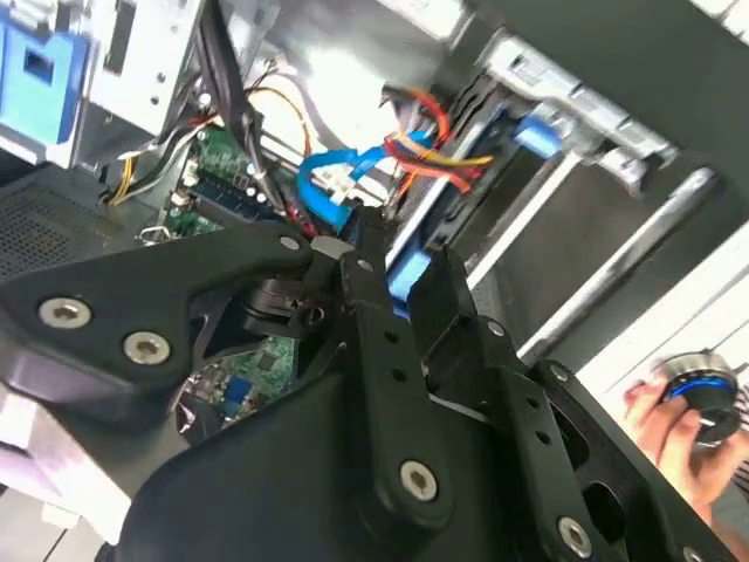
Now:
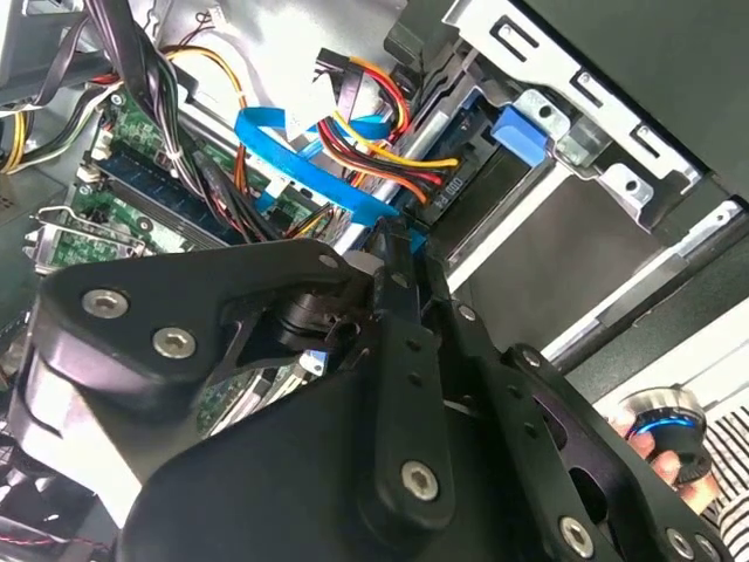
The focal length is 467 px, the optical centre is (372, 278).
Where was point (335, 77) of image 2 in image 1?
[396, 103]
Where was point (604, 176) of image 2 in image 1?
[604, 159]
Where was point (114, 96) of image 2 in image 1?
[200, 133]
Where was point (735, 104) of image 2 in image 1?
[691, 99]
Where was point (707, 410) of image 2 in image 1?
[738, 372]
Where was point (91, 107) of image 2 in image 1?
[182, 143]
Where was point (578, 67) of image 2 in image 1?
[577, 83]
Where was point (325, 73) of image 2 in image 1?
[389, 100]
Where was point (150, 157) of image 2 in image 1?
[229, 180]
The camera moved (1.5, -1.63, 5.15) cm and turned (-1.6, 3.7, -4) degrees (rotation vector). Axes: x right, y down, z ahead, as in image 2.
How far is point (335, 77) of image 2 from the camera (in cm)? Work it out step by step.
In image 1: (396, 103)
Lens distortion: small
Corrected for the turn = (396, 103) rotated by (1.6, -3.7, 4) degrees = (379, 89)
Disparity in x = 379 − 335 = 44 px
Pixels from centre = 379 − 372 = 7 px
Depth = (focal length × move right − pixels from centre × move ahead) / disparity = (467 × 1.5 − 7 × 5.15) / 44 = (700.5 − 36.05) / 44 = 664.45 / 44 = 15.1 cm
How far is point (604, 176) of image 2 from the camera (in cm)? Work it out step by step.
In image 1: (604, 159)
Lens distortion: small
Corrected for the turn = (604, 159) rotated by (1.6, -3.7, 4) degrees = (577, 164)
Disparity in x = 577 − 604 = -27 px
Pixels from centre = 577 − 372 = 205 px
Depth = (focal length × move right − pixels from centre × move ahead) / disparity = (467 × 1.5 − 205 × 5.15) / (-27) = (700.5 − 1055.75) / (-27) = -355.25 / (-27) = 13.2 cm
